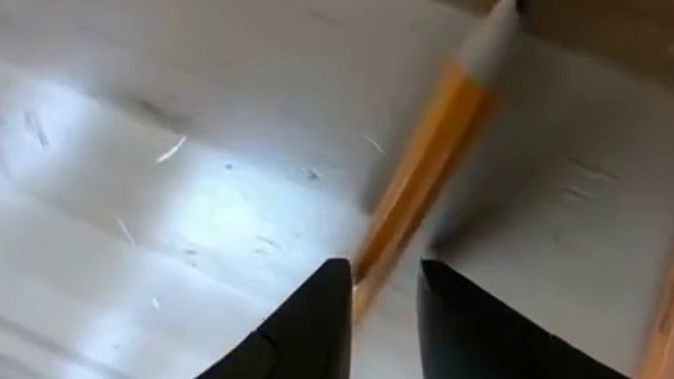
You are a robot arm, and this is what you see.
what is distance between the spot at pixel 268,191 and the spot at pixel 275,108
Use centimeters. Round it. About 2 cm, straight-line.
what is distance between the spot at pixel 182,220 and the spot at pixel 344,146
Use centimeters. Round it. About 5 cm, straight-line.
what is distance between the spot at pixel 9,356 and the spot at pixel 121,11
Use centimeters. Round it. About 21 cm, straight-line.
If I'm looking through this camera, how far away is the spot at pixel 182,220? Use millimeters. Estimated at 131 mm.
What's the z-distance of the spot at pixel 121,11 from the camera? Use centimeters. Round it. The depth is 10 cm.
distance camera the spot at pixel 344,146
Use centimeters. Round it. Maybe 10 cm.
